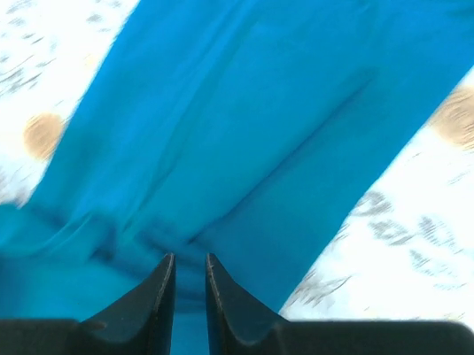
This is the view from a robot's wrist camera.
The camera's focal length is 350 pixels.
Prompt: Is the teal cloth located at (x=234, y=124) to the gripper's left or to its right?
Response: Right.

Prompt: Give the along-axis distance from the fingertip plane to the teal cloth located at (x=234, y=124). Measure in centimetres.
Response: ~11.1cm.

